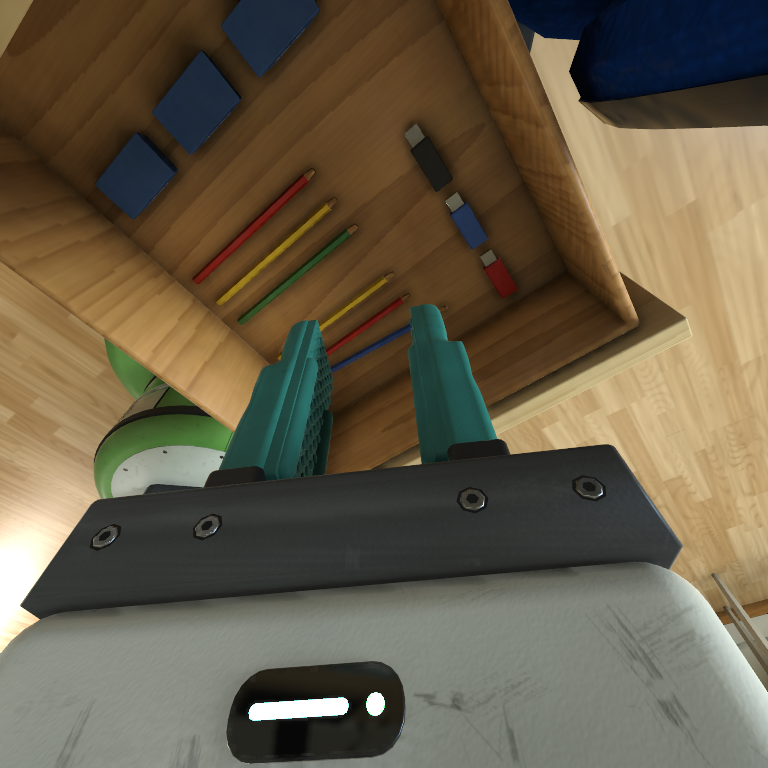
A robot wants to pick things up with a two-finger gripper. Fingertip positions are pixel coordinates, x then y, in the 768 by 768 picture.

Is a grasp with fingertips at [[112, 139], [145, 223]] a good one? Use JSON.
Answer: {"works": false, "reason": "blocked"}

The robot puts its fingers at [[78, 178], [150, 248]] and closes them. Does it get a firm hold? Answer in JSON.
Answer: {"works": false, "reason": "misses"}

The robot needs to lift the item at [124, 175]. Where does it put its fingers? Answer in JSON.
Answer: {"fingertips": [[109, 144], [171, 205]]}

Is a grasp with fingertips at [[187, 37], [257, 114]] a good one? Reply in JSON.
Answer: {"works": true}

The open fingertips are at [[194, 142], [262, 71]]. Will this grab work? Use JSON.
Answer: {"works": false, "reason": "finger_hits_object"}

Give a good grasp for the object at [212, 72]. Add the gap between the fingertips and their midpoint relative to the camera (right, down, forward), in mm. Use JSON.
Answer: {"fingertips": [[168, 67], [232, 140]], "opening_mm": 58, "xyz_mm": [-140, -215, 299]}

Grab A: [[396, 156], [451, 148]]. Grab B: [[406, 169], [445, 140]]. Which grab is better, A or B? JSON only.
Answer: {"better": "B", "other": "blocked"}

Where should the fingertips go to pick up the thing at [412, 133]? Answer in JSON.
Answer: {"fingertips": [[407, 174], [447, 140]]}

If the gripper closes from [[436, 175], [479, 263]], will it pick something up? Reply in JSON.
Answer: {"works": false, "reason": "blocked"}

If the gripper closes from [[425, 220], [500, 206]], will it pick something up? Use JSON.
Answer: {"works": false, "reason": "blocked"}

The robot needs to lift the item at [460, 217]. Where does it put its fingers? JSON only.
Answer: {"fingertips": [[445, 233], [484, 205]]}

